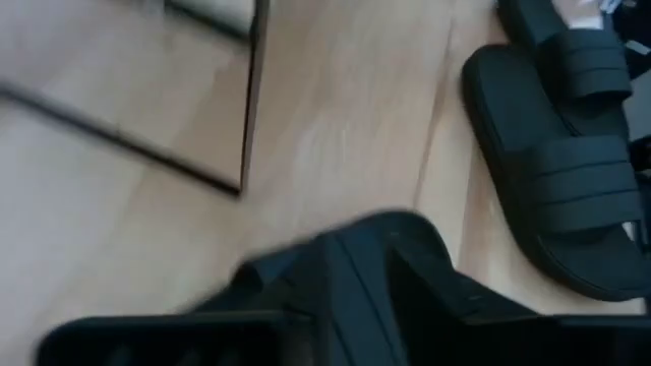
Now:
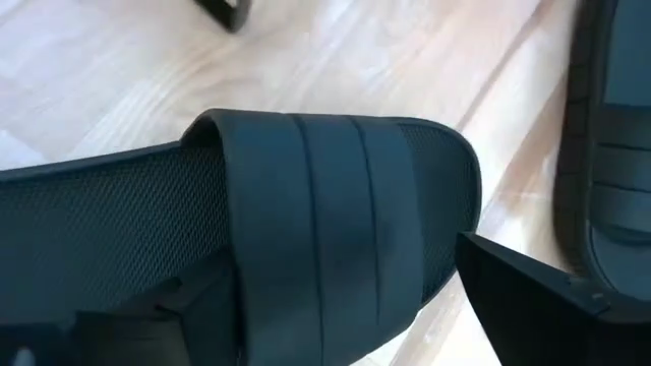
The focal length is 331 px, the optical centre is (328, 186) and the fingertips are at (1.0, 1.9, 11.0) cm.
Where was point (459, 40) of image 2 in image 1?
[389, 152]
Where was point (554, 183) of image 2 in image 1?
[505, 218]
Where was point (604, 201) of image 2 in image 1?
[543, 216]
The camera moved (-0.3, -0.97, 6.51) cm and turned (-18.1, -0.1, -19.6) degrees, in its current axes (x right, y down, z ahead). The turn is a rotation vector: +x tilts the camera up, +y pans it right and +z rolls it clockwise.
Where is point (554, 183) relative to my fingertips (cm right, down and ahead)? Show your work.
Same point in image 1: (505, 218)
Lens distortion: small
Corrected for the turn = (505, 218) rotated by (18.1, 0.1, 19.6) degrees = (501, 172)
Disparity in x = 501 - 554 = -53 px
Pixels from centre = 501 - 328 = 173 px
Depth = (focal length * move right - pixels from centre * move ahead) / disparity = (331 * (-0.3) - 173 * 6.51) / (-53) = (-99.3 - 1126.23) / (-53) = -1225.53 / (-53) = 23.1 cm
Right of the camera: about 16.0 cm
Down from the camera: about -0.2 cm
From the fingertips = (right, down, depth) - fingertips = (16.0, -0.2, 23.1) - (1.0, 1.9, 11.0) = (15.0, -2.1, 12.1) cm
Between the fingers? no
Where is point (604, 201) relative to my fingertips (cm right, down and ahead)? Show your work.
Same point in image 1: (543, 216)
Lens distortion: small
Corrected for the turn = (543, 216) rotated by (18.1, 0.1, 19.6) degrees = (536, 183)
Disparity in x = 536 - 604 = -68 px
Pixels from centre = 536 - 328 = 208 px
Depth = (focal length * move right - pixels from centre * move ahead) / disparity = (331 * (-0.3) - 208 * 6.51) / (-68) = (-99.3 - 1354.08) / (-68) = -1453.38 / (-68) = 21.4 cm
Right of the camera: about 18.2 cm
Down from the camera: about 1.0 cm
From the fingertips = (right, down, depth) - fingertips = (18.2, 1.0, 21.4) - (1.0, 1.9, 11.0) = (17.2, -0.9, 10.4) cm
Between the fingers? no
